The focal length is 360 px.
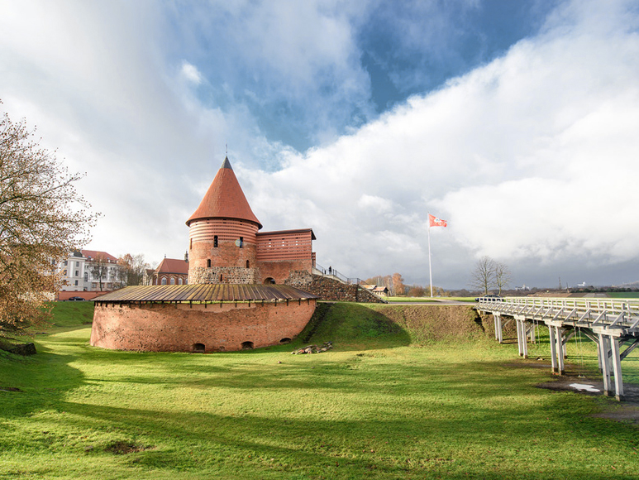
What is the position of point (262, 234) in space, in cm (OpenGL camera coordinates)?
(-474, 42, -2931)

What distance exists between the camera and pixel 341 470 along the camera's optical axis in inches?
238

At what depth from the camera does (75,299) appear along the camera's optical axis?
146 feet

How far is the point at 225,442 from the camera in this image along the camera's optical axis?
7083 millimetres

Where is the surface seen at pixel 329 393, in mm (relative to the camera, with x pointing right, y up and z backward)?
(278, -4602, -10756)

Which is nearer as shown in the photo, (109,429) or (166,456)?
(166,456)

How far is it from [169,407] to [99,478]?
4.20 m

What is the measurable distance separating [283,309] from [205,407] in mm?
11913

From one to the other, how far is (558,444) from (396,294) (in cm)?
5924

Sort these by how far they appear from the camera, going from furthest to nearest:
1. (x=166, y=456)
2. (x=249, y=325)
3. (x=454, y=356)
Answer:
(x=249, y=325) > (x=454, y=356) > (x=166, y=456)

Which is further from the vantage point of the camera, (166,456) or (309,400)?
(309,400)

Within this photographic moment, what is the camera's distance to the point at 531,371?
45.5ft

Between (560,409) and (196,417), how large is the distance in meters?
9.21

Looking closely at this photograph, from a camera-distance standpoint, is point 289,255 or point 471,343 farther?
point 289,255

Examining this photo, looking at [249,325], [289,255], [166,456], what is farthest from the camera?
[289,255]

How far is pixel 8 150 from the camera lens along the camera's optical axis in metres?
10.3

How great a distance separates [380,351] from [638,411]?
10.0 metres

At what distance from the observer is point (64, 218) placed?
11.1 metres

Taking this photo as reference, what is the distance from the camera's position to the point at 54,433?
22.8 feet

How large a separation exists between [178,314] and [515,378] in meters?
15.7

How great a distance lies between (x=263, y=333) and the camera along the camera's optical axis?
2011 cm

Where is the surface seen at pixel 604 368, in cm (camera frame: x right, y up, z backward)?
(845, -383, -1098)

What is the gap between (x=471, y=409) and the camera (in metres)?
9.36
